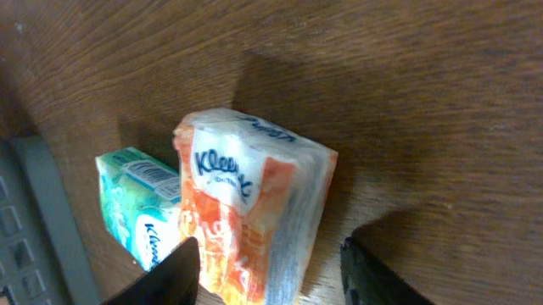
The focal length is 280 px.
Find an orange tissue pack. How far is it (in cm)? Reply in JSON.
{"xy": [247, 203], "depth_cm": 7.9}
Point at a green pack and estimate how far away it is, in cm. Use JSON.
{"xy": [140, 199], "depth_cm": 12.1}
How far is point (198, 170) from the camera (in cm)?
9.1
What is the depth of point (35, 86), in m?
0.281
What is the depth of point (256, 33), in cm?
9.8
